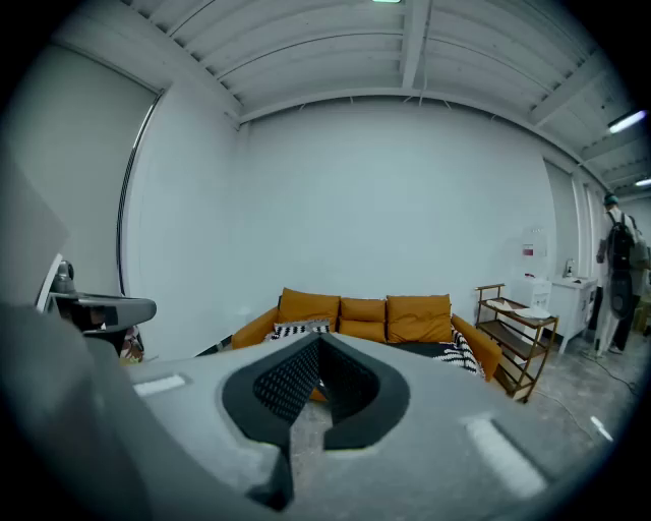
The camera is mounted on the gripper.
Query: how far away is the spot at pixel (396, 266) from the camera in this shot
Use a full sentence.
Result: Measured from the camera, the spot at pixel (396, 266) is 1.24 metres away.
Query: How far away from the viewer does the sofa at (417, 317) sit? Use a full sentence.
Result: From the viewpoint of this photo, the sofa at (417, 317) is 1.03 metres away.
